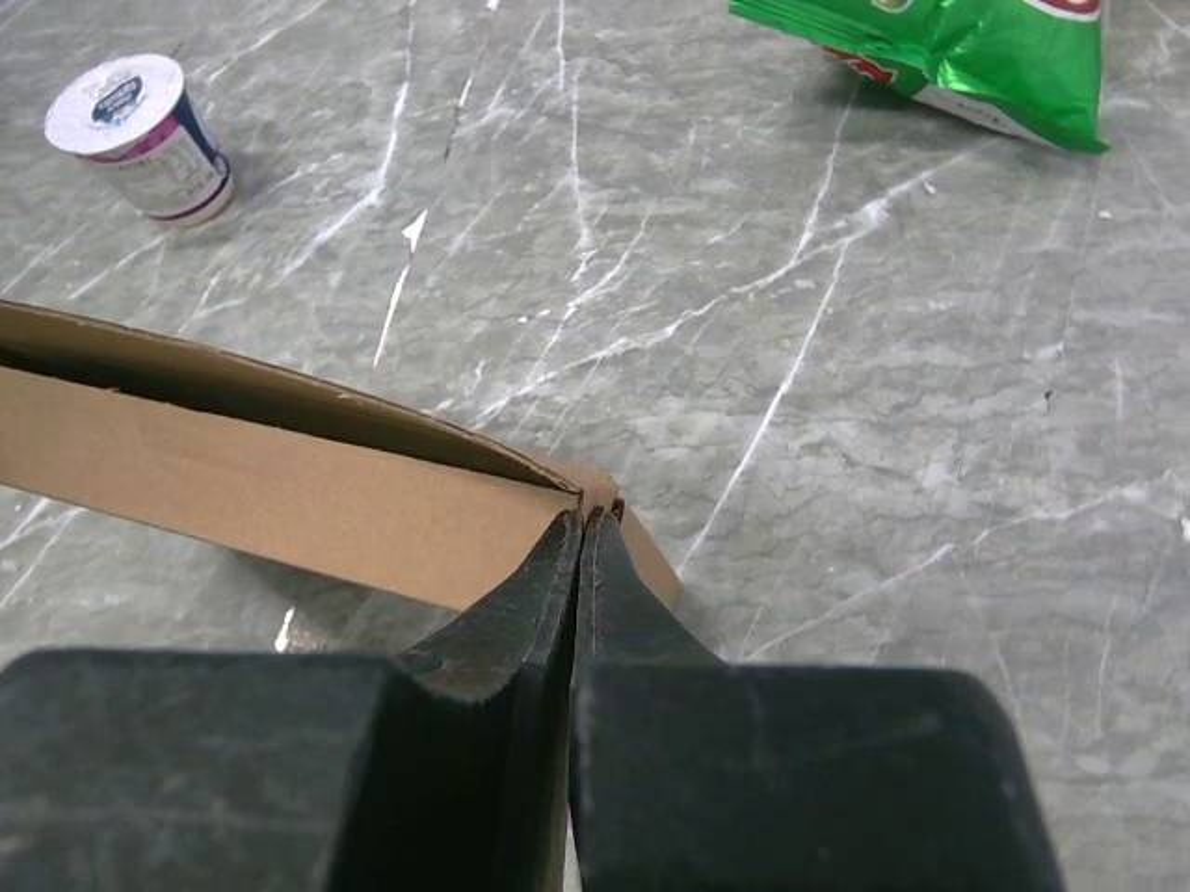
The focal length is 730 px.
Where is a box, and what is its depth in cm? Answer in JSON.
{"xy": [183, 437], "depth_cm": 18.0}
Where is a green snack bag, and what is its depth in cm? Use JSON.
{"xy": [1014, 65], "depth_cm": 32.1}
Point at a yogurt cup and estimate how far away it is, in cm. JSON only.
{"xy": [125, 119], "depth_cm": 36.2}
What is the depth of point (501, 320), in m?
0.351
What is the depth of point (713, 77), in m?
0.410
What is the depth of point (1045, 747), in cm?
23.9
